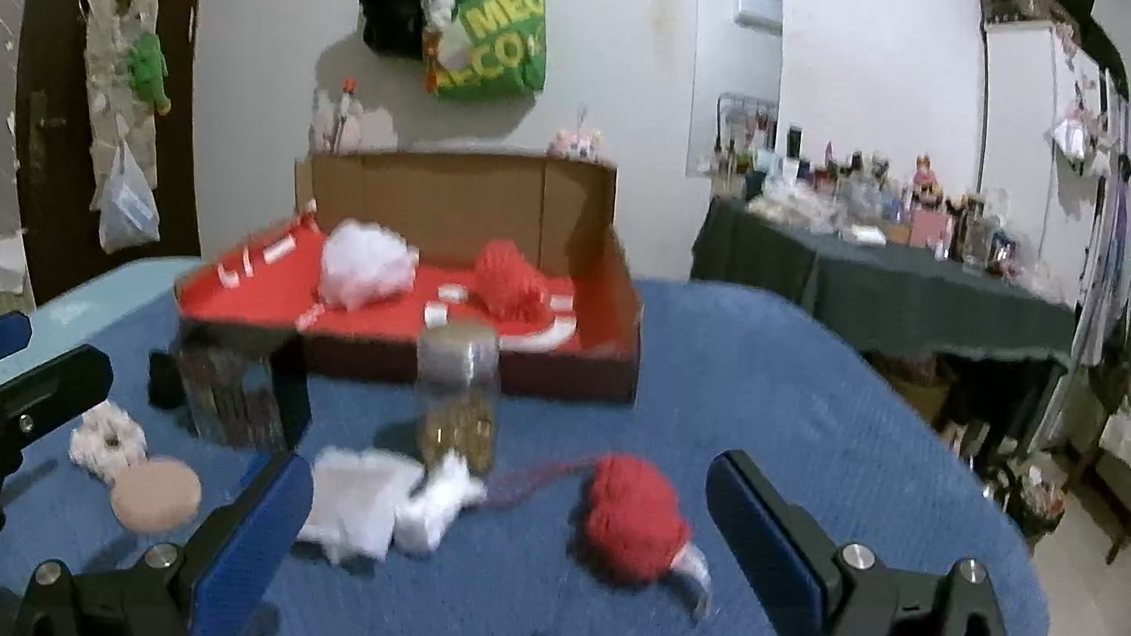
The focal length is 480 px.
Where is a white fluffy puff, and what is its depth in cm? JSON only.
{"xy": [367, 264], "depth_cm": 41.3}
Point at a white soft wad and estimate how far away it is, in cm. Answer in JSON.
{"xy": [390, 510], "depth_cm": 18.4}
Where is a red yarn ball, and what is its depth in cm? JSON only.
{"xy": [634, 514], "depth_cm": 18.4}
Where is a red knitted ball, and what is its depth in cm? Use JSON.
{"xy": [509, 278], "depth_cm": 42.1}
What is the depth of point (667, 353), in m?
0.39
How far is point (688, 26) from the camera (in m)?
1.16
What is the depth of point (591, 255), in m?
0.53
